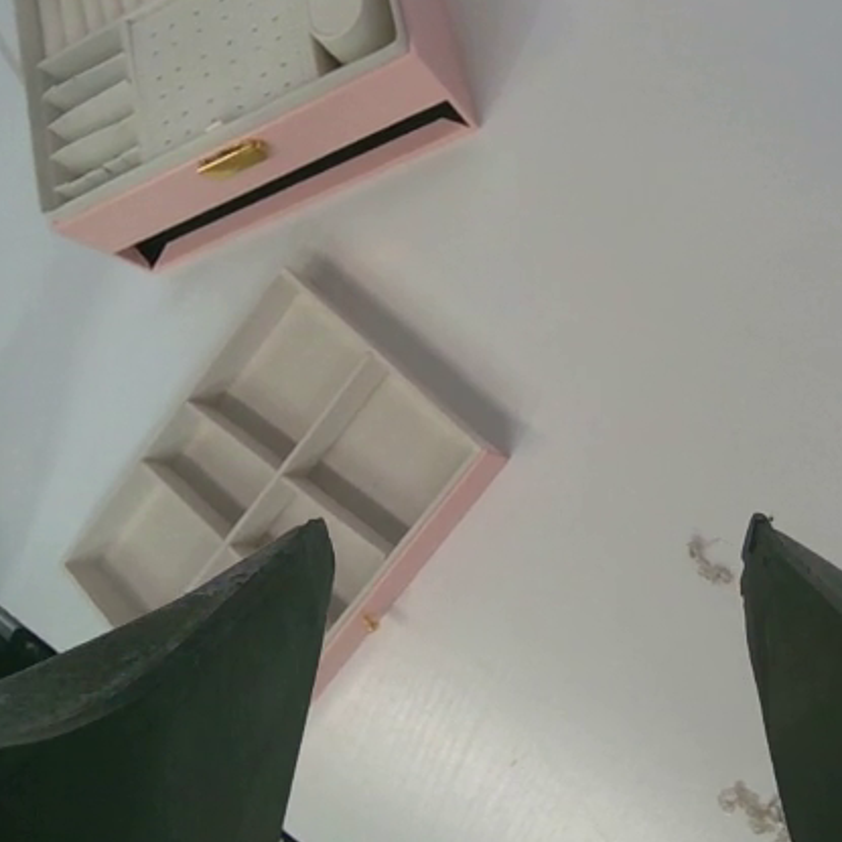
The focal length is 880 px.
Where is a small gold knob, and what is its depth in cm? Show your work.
Position in the image: (228, 161)
Opposite edges: (199, 174), (267, 145)
Span in pixels = sqrt((267 - 199)^2 + (174 - 145)^2) = 74 px
Real span: about 3.9 cm
Distance from the camera = focal length * real span / span in pixels = 880 * 3.9 / 74 = 46.4 cm
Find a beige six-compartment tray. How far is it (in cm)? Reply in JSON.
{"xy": [305, 435], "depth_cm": 48.7}
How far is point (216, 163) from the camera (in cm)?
44.6
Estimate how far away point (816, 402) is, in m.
0.404
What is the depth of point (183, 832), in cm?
8.8
